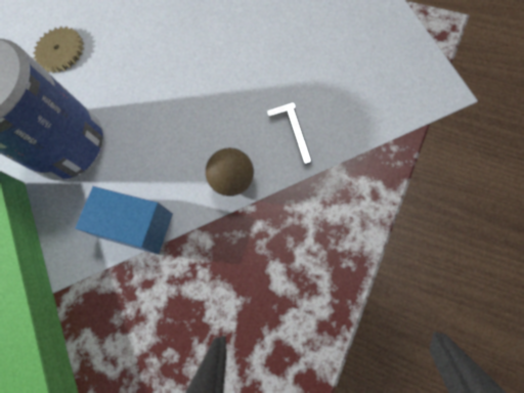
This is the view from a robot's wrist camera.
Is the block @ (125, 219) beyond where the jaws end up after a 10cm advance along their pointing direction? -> Yes.
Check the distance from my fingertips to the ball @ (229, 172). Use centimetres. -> The ball @ (229, 172) is 19.7cm away.
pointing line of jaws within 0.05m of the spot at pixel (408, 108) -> No.
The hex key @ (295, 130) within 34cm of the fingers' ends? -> Yes.
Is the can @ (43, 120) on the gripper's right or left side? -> My answer: left.
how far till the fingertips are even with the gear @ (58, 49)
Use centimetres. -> About 34.1cm along the axis.
